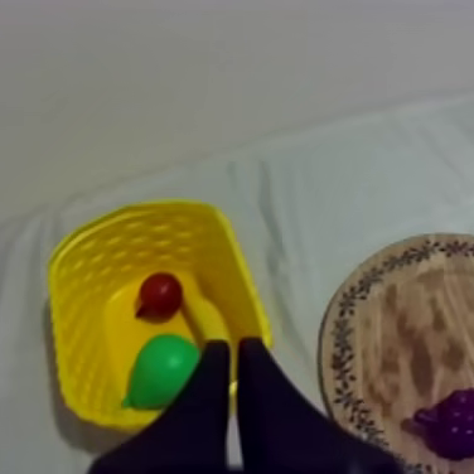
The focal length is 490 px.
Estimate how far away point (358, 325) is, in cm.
51.0
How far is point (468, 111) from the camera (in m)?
0.71
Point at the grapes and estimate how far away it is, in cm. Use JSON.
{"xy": [473, 419], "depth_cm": 40.3}
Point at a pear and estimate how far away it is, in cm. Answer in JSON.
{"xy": [164, 369], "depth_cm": 44.8}
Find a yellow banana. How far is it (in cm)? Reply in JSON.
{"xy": [206, 319], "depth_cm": 53.1}
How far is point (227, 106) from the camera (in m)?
0.65
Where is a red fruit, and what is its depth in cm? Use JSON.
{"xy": [160, 293], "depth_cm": 52.8}
